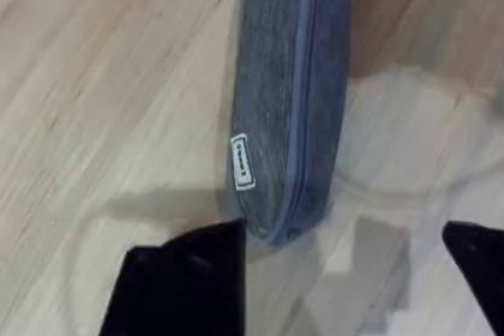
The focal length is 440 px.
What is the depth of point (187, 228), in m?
0.336
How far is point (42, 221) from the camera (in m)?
0.330
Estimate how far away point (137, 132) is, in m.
0.342
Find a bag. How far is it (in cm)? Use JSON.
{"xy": [287, 96], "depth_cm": 25.6}
